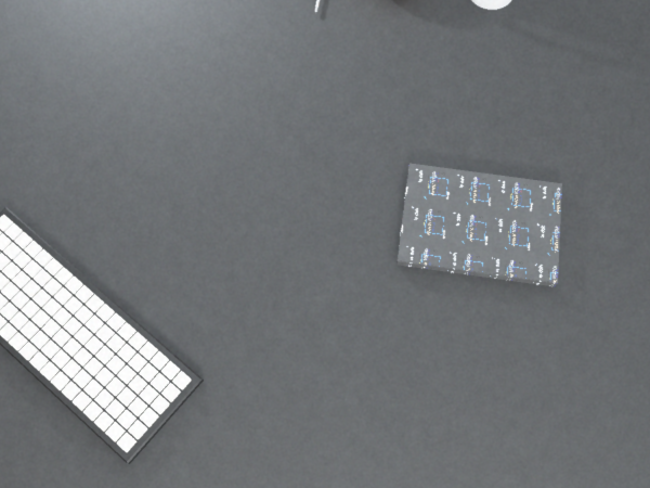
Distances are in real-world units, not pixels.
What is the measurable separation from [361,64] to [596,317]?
481 mm

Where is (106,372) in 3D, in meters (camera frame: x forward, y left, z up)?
(0.851, 0.267, -0.157)

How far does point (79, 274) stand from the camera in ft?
2.94

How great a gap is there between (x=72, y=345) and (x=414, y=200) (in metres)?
0.48

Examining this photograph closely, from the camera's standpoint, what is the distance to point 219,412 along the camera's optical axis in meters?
0.85

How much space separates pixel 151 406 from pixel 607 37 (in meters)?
0.83

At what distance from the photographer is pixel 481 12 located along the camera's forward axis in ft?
3.43

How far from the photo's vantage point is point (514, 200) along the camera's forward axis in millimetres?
926

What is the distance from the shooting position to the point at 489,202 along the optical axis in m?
0.93

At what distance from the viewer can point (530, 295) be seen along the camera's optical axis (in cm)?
89.7

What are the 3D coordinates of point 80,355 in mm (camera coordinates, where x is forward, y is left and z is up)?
(858, 302, -137)

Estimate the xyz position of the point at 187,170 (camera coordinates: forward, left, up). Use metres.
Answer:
(0.960, 0.189, 0.101)

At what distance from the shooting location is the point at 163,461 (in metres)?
0.83

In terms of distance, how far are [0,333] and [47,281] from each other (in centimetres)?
8.4

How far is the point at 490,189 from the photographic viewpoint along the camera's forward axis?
931 mm

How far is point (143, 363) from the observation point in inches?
33.62

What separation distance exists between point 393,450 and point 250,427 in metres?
0.18
